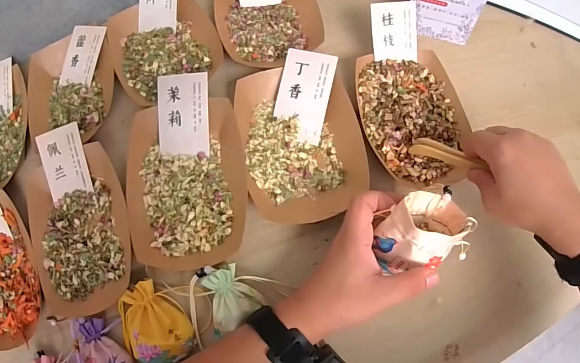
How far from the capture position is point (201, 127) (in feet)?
1.25

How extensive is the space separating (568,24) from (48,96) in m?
0.81

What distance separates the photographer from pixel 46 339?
0.32 metres

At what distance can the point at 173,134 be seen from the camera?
0.38 meters

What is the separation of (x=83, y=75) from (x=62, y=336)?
30.5cm

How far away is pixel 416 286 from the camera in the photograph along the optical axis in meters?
0.28

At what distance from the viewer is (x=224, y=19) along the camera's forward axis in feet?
1.40

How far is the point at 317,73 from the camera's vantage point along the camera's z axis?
15.34 inches

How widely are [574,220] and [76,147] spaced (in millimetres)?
480

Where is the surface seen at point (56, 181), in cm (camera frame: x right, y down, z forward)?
(-26.2, -0.6, 35.5)

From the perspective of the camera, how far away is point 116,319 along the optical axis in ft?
1.09

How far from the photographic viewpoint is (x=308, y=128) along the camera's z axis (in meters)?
0.40

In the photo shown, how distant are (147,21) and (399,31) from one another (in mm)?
314

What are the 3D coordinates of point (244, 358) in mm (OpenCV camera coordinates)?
(-40, 142, 276)

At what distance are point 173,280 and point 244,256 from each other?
0.256 feet

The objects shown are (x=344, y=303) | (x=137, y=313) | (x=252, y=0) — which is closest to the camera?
(x=344, y=303)

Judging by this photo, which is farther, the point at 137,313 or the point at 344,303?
the point at 137,313

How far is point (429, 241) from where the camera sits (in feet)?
0.95

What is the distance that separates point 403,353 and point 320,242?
14.7 cm

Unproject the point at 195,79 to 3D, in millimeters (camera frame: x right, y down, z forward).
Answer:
(-101, -107, 372)

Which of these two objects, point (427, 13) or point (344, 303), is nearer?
point (344, 303)

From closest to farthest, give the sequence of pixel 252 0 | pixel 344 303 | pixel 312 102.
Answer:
pixel 344 303, pixel 312 102, pixel 252 0
